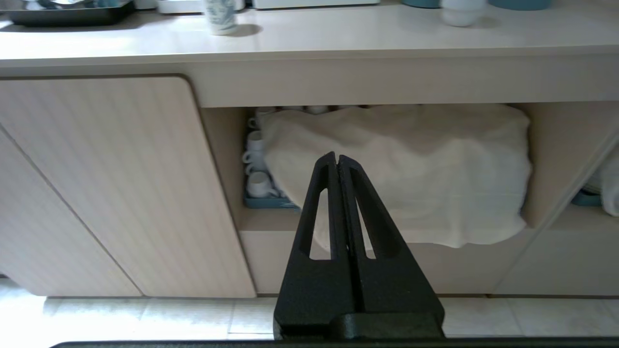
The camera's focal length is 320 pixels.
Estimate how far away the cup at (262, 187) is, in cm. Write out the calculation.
Real size ≈ 7.3 cm
Endpoints: (262, 171), (262, 197)
Apparent size = 197 - 171 = 26 px
Distance from the camera = focal length · real size / apparent size = 320 · 7.3 / 26 = 89.8 cm
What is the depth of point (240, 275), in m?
0.990
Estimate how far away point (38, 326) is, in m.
1.094
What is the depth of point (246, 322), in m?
1.067
